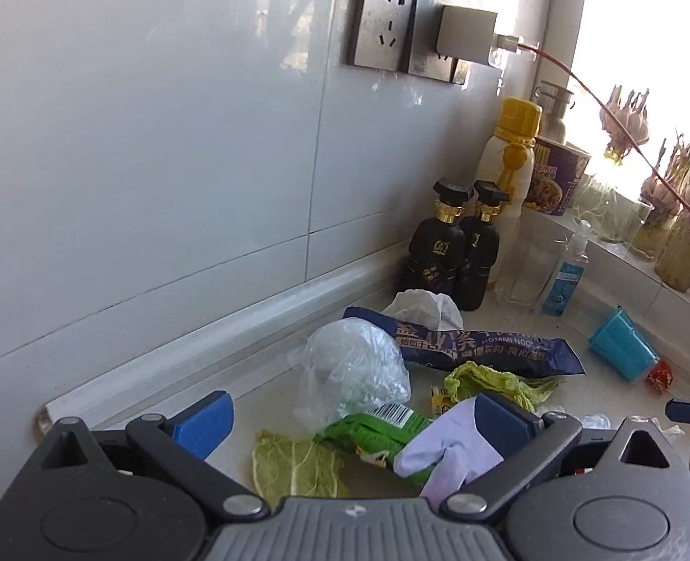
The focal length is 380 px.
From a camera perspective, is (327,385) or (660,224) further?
(660,224)

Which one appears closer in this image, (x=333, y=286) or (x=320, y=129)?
(x=320, y=129)

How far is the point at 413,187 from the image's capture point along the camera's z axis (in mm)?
403

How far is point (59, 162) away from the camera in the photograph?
0.490ft

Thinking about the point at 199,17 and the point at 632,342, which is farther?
the point at 632,342

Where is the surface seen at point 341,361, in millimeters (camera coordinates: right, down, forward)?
(-3, 59, 269)

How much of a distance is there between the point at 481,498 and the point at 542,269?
46.1cm

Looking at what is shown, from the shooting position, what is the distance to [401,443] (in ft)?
0.726

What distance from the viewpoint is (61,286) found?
0.178 m

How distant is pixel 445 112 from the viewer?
37.9cm

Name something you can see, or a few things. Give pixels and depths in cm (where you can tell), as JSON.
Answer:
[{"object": "crushed blue cup", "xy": [619, 342], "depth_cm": 35.9}, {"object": "dark blue noodle wrapper", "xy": [479, 349], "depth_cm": 32.5}, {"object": "crumpled clear bag", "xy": [351, 364]}, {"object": "green wrapper", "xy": [383, 426], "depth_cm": 23.5}, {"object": "purple glove", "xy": [446, 457], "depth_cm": 20.8}]

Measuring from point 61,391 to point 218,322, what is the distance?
0.138 m

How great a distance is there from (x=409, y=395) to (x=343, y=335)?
0.068 meters

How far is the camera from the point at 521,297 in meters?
0.458

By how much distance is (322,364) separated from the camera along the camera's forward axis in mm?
272

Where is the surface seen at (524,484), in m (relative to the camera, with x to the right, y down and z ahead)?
(0.036, 0.040, 0.061)

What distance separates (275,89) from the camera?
8.99 inches

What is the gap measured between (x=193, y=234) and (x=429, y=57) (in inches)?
10.35
